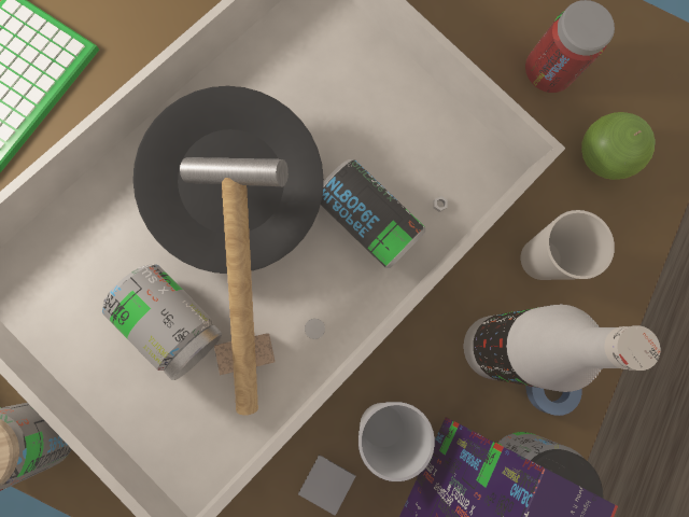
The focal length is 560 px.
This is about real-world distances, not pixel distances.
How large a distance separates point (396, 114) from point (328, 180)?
0.152m

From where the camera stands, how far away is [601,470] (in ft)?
3.290

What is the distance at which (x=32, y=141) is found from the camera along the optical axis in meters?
0.681

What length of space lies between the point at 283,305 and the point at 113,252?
0.210m

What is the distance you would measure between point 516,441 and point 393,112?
418 mm

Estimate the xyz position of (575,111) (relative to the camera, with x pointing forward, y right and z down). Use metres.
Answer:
(0.731, 0.301, -0.192)

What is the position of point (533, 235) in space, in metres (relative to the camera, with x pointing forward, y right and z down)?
(0.702, 0.236, -0.029)

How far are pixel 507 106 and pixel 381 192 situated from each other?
0.178 meters

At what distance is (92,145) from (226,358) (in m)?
0.288

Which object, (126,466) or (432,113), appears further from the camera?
(432,113)

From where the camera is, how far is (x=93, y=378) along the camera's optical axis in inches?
25.20

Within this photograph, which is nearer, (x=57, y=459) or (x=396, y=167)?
(x=57, y=459)

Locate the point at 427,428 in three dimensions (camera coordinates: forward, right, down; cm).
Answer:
(55.5, 8.3, 16.8)

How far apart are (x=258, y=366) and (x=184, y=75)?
0.363m

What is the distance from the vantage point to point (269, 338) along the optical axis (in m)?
0.645

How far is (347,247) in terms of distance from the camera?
68.2 centimetres

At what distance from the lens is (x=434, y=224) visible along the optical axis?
27.28 inches

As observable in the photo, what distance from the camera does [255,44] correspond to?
71.5 centimetres

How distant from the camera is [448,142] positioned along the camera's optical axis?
0.711 metres

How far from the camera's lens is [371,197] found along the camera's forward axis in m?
0.626
